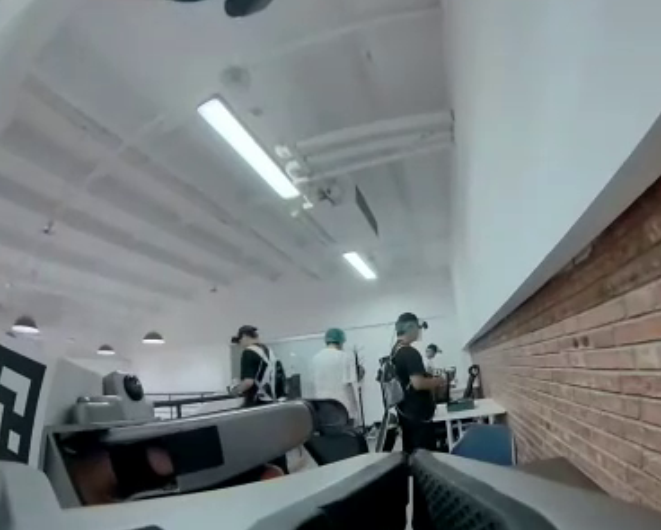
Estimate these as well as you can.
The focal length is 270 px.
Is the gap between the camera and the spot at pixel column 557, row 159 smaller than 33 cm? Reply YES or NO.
NO

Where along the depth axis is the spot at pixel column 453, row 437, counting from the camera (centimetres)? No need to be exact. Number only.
180

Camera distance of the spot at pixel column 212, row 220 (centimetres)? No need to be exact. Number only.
394

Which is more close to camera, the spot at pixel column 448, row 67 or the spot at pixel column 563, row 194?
spot at pixel column 563, row 194

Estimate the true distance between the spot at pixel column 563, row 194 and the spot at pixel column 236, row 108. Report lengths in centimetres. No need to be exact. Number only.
246

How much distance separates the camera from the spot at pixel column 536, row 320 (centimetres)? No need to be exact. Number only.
96

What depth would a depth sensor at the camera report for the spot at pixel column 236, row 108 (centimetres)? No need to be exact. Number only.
222

